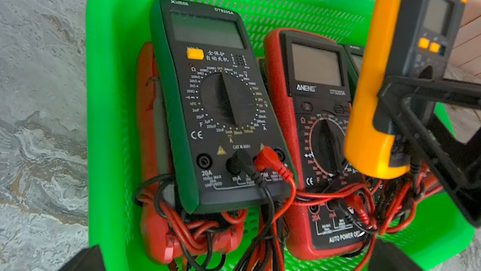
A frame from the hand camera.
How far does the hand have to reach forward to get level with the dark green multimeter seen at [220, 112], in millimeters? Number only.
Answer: 106
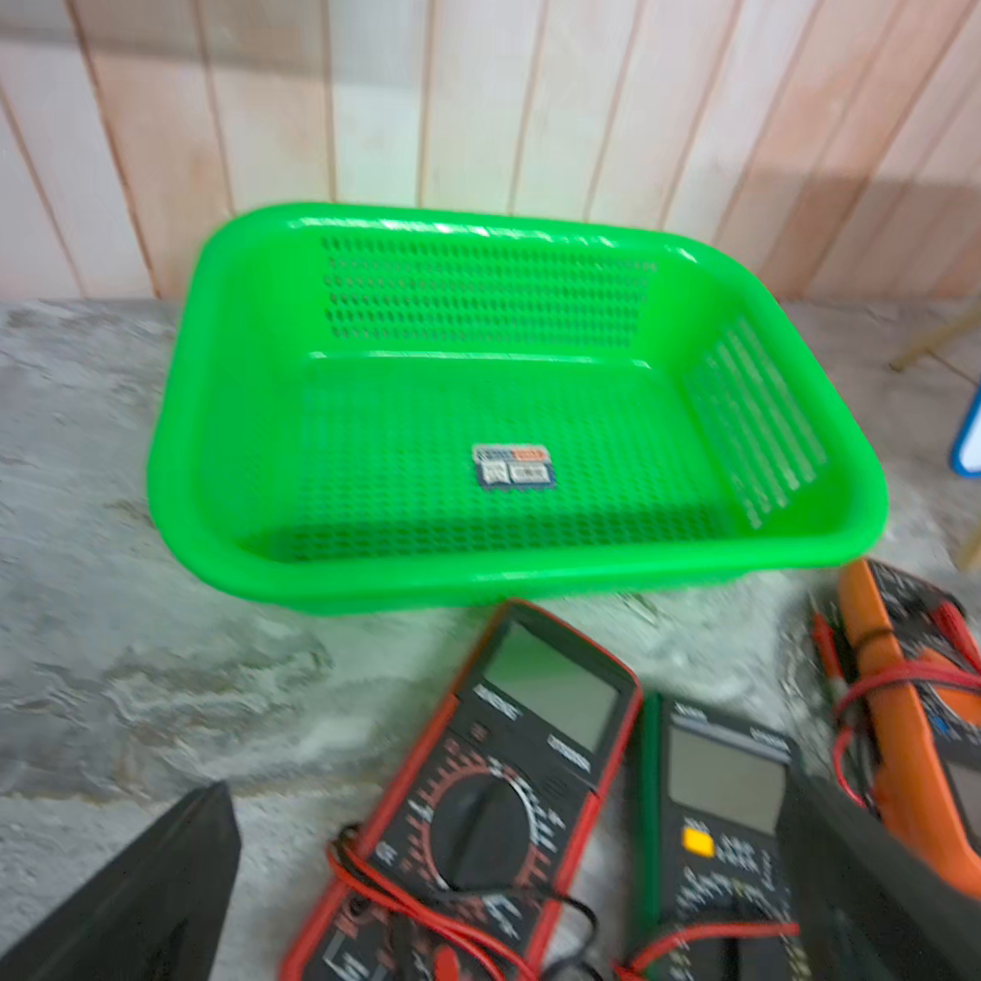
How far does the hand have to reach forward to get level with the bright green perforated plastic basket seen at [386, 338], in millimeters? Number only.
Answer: 365
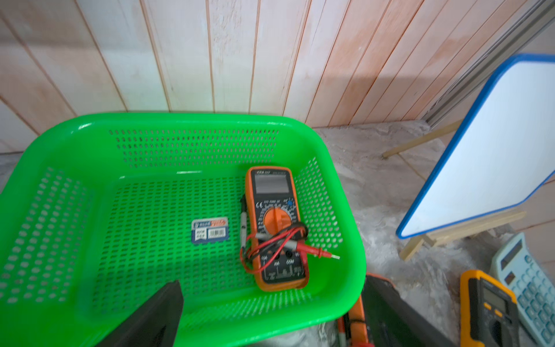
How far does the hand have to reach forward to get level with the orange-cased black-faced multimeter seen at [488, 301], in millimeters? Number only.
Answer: 128
